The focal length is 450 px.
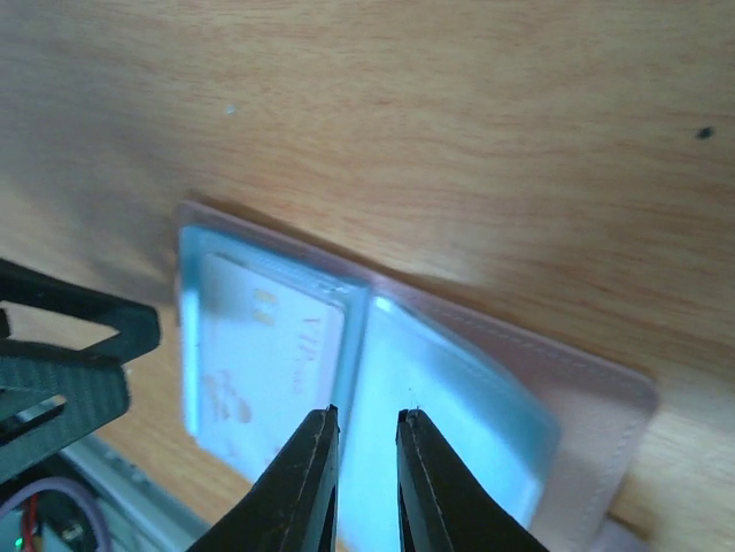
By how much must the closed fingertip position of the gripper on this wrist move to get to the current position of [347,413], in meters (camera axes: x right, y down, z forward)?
(-0.006, 0.011, 0.047)

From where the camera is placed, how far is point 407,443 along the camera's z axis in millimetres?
79

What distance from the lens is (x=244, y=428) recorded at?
6.59 inches

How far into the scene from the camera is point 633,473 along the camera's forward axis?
0.108 metres

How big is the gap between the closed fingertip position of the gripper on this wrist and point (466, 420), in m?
0.041

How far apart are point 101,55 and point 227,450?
6.36 inches

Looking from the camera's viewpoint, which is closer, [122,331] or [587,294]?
[587,294]

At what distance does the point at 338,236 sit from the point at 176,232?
0.258 ft

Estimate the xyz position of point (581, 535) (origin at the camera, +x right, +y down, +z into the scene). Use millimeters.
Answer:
(58, 70, 119)

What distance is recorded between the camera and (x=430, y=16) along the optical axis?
10.5 cm

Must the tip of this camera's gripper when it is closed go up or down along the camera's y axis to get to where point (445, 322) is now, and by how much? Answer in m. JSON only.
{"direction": "up", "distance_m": 0.020}

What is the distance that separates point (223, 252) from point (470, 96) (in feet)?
0.293

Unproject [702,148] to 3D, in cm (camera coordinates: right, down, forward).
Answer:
(6.4, -2.3, 8.5)

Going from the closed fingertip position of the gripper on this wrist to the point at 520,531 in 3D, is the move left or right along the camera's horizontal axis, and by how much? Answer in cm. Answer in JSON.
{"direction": "right", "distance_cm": 1.8}

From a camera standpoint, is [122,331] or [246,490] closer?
[122,331]

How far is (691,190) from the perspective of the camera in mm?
87

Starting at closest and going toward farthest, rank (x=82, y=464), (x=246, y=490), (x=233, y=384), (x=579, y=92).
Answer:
(x=579, y=92) → (x=233, y=384) → (x=246, y=490) → (x=82, y=464)

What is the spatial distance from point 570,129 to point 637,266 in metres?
0.033

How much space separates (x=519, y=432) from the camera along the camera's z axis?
119 mm

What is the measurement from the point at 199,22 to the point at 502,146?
106 mm

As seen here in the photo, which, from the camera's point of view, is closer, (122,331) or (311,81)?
(311,81)

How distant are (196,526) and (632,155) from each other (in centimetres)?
27.3

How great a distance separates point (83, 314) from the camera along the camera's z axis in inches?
6.52

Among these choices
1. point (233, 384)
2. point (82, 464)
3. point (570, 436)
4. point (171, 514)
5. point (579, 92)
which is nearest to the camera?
point (579, 92)

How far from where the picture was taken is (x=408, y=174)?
0.118 meters

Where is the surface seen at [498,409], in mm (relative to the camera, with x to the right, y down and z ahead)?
(36, 36, 119)

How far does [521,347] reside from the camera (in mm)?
114
